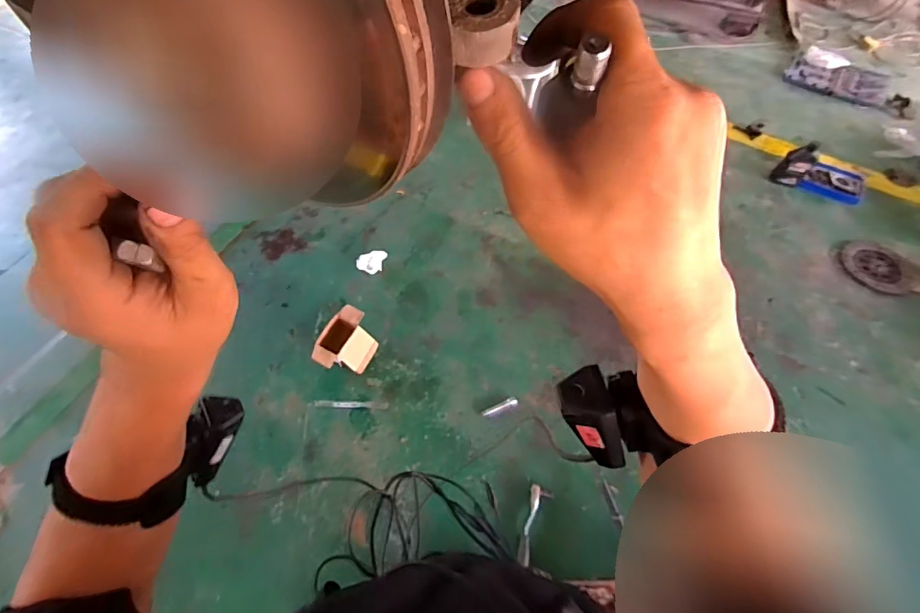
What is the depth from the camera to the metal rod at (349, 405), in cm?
154.0
